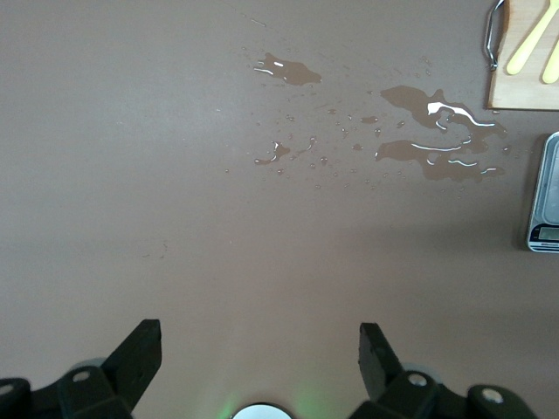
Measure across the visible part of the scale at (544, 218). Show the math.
True span ~ 17.4 cm
Opposite edges: (543, 150), (543, 251)
Span in pixels = 251 - 150 = 101 px
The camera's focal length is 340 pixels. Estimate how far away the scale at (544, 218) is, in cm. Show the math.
Depth = focal length * true span / span in pixels = 340 * 17.4 / 101 = 58.6 cm
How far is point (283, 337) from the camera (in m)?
0.671
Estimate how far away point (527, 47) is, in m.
0.517
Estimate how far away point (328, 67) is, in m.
0.560
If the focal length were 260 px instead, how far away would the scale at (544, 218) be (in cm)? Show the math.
Depth = focal length * true span / span in pixels = 260 * 17.4 / 101 = 44.8 cm
